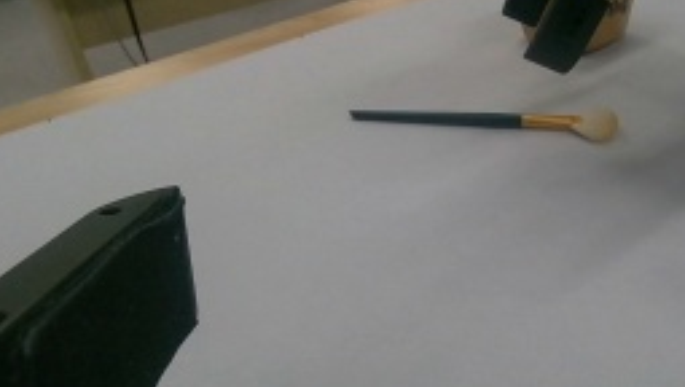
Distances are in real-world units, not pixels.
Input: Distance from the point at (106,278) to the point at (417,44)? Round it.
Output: Approximately 42 centimetres.
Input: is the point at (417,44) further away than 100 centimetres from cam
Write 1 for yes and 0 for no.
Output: 0
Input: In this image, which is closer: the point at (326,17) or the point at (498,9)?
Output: The point at (498,9).
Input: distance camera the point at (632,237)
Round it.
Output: Approximately 26 centimetres.
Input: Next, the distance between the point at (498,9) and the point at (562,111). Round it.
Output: Approximately 19 centimetres.
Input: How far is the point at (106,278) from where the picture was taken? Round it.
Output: Approximately 7 centimetres.
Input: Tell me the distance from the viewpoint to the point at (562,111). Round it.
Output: Approximately 36 centimetres.
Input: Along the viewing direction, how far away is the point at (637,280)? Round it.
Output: Approximately 24 centimetres.
